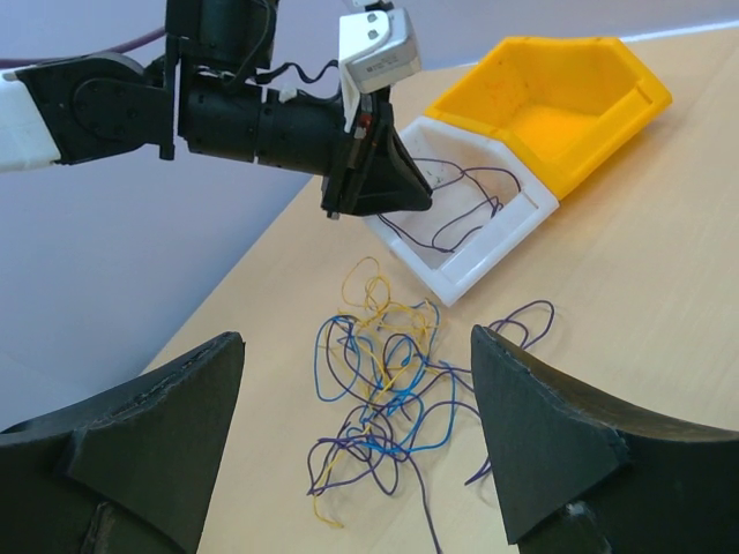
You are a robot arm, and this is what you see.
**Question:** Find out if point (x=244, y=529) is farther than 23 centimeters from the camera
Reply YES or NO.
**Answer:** YES

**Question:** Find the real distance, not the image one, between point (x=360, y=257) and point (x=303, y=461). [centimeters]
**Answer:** ~23.1 centimeters

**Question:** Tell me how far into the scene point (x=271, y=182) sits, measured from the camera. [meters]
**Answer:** ~0.772 meters

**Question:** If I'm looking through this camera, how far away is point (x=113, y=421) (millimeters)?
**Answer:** ~76 millimeters

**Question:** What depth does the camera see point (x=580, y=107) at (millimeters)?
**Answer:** ~446 millimeters

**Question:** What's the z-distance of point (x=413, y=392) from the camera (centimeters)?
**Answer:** ~36.1 centimeters

